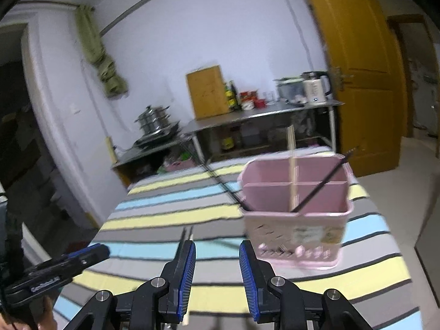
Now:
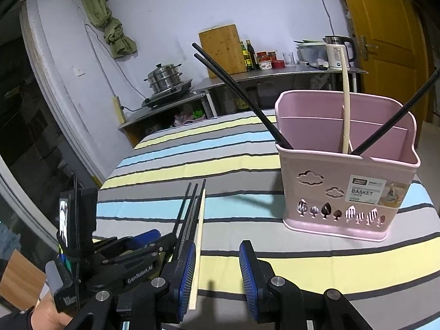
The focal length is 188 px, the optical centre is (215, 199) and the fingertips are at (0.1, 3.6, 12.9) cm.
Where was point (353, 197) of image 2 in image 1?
[297, 240]
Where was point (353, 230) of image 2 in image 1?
[306, 262]
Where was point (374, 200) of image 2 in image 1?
[315, 241]
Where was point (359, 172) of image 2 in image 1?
[299, 224]
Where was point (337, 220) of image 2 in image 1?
[291, 255]
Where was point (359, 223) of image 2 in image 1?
[309, 257]
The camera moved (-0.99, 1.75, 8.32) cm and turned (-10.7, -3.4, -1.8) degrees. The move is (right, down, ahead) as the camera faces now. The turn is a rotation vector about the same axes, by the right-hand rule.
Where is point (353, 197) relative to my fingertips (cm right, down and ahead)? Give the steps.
Same point in image 1: (297, 240)
Lens distortion: too large to triangulate
Depth by eye ≈ 14.5 cm
Right of the camera ≈ 13.3 cm
Down from the camera ≈ -0.2 cm
Offset = (right, down, depth) - fingertips = (13.3, -0.2, 14.5) - (0.1, 3.6, 12.9) = (13.2, -3.8, 1.6) cm
Is that point where the fingertips would close? no
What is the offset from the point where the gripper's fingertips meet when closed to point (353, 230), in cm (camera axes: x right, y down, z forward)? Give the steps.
Same point in image 1: (306, 262)
Lens distortion: too large to triangulate
Depth by eye ≈ 17.2 cm
Right of the camera ≈ 15.9 cm
Down from the camera ≈ 3.5 cm
Offset = (right, down, depth) - fingertips = (15.9, 3.5, 17.2) - (0.1, 3.6, 12.9) = (15.8, -0.1, 4.3) cm
Is that point where the fingertips would close? no
